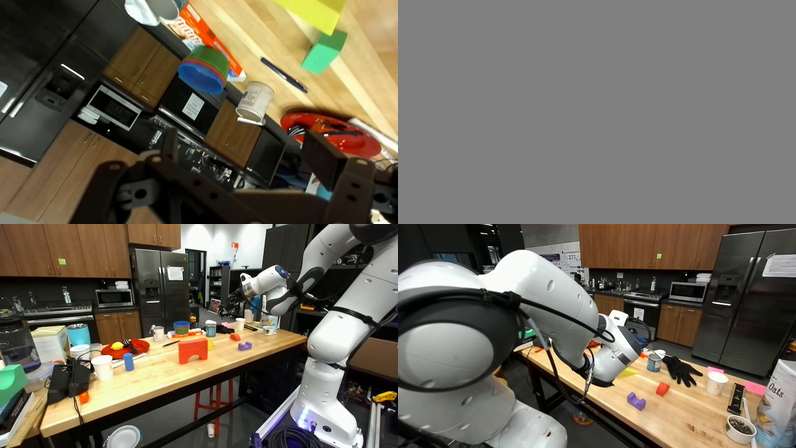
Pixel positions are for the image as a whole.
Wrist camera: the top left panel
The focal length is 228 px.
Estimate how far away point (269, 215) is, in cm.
8.2
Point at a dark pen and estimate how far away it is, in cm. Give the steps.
Pixel: (284, 76)
Edge pixels: (260, 59), (308, 91)
Size in pixels = √((308 − 260)² + (91 − 59)²) = 58 px
Actual size ≈ 13.8 cm
Distance = focal length × actual size ÷ size in pixels = 228 × 13.8 ÷ 58 = 54.2 cm
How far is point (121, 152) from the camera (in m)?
2.860
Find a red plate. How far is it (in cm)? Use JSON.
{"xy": [368, 145], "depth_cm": 60.9}
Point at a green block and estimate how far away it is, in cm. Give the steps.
Pixel: (324, 53)
Edge pixels: (311, 71), (338, 30)
Size in pixels = √((338 − 311)² + (71 − 30)²) = 49 px
Actual size ≈ 8.0 cm
Distance = focal length × actual size ÷ size in pixels = 228 × 8.0 ÷ 49 = 37.2 cm
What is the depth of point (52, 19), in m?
2.049
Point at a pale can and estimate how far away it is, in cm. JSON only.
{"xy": [255, 97], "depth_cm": 59.4}
